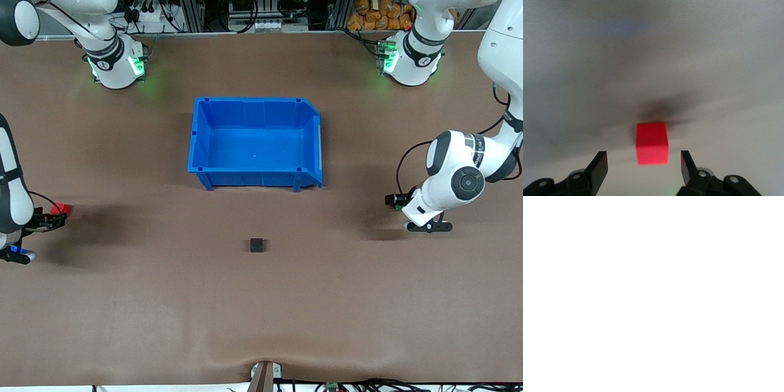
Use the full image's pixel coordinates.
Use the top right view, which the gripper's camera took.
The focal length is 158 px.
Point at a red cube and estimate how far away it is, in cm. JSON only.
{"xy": [652, 143], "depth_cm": 16.5}
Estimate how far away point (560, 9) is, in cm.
11.5
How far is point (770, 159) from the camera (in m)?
0.25
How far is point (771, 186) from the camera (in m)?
0.30
